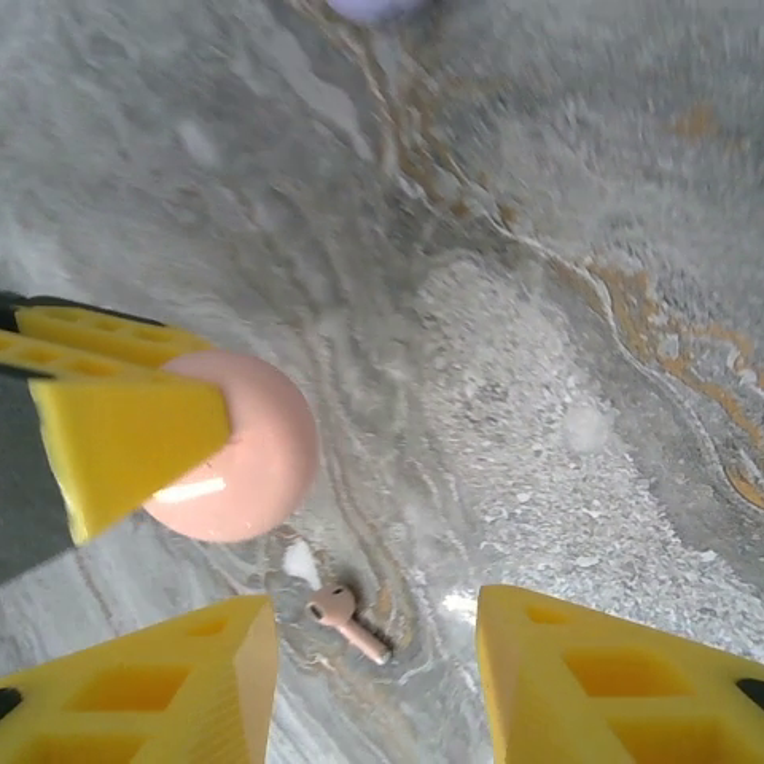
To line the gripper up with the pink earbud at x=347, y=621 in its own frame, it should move 0.8 centimetres to the left and 9.5 centimetres down.
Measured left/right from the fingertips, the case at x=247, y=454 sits 2.9 centimetres to the left.
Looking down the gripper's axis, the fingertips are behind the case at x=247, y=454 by 5.5 centimetres.
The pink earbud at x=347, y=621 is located 13.2 centimetres from the end effector's fingertips.
